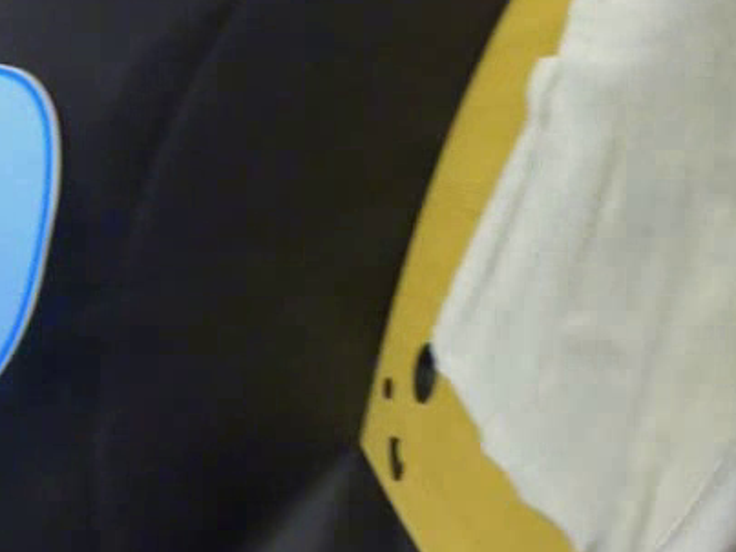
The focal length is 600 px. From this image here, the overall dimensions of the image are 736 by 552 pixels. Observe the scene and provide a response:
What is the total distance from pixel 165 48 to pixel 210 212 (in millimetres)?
173

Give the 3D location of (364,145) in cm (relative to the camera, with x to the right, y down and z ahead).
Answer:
(-1.1, -14.5, 57.4)

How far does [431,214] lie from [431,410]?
0.23m

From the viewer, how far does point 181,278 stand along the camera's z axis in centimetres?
51.0

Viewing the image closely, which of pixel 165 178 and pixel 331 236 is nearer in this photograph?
pixel 165 178

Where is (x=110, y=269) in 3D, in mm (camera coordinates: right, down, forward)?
(-227, -17, 473)

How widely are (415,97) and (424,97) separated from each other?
0.040 feet

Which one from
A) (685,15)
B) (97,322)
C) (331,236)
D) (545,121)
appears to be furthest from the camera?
(331,236)

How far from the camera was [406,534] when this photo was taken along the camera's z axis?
2.101ft

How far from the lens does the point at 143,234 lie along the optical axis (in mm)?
483

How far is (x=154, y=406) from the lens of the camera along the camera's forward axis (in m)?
0.52

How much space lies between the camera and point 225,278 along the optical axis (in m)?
0.53

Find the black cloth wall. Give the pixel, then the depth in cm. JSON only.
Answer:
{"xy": [196, 313], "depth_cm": 52.4}

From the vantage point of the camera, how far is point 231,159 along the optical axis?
50.7 cm

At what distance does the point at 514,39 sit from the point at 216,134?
0.30 m

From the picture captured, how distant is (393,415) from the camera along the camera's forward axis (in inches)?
22.54

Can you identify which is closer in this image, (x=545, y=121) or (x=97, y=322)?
(x=545, y=121)

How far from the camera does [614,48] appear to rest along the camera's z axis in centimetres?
34.4
